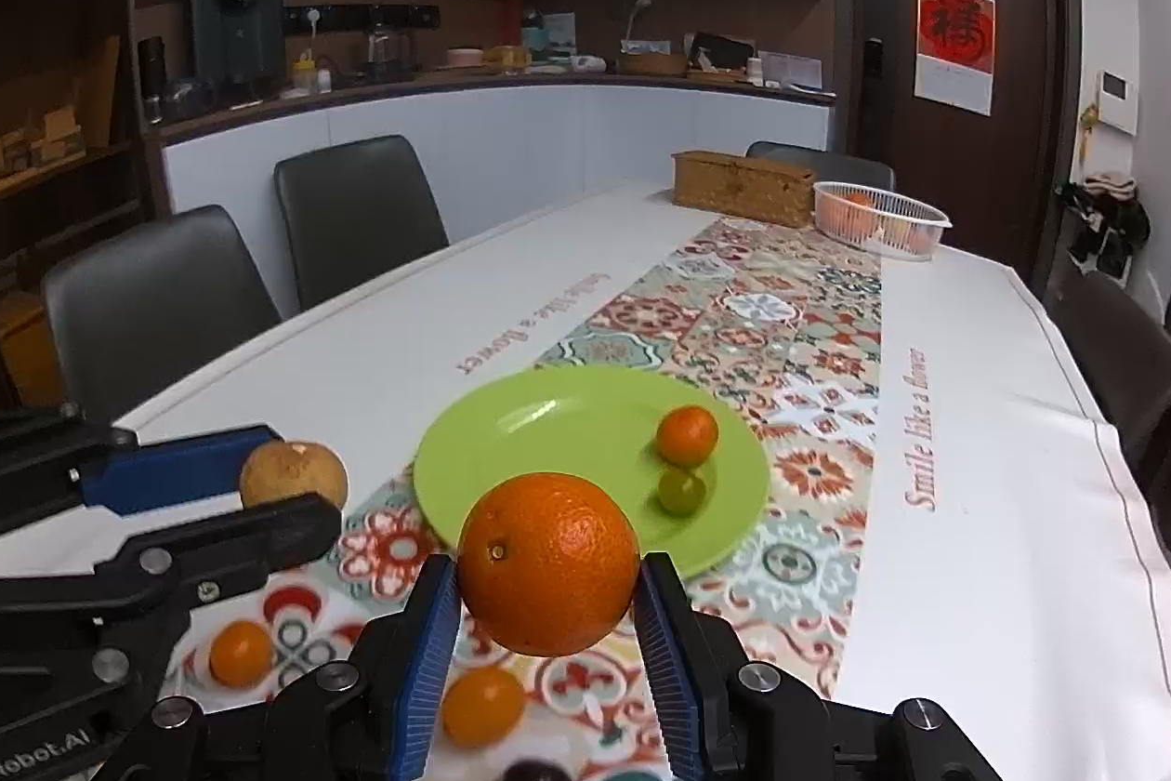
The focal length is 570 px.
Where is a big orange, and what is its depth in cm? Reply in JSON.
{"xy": [550, 563], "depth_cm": 10.7}
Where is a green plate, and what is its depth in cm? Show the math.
Position in the image: (519, 443)
Endpoints: (420, 440), (769, 489)
Size in pixels = sqrt((769 - 420)^2 + (489 - 440)^2) = 352 px
True size ≈ 22.2 cm
Depth = focal length * true size / size in pixels = 570 * 22.2 / 352 = 35.9 cm
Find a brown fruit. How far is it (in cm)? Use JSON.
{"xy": [293, 475], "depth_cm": 13.4}
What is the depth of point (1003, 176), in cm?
157.5
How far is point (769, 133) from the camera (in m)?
1.662
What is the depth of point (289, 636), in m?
0.261
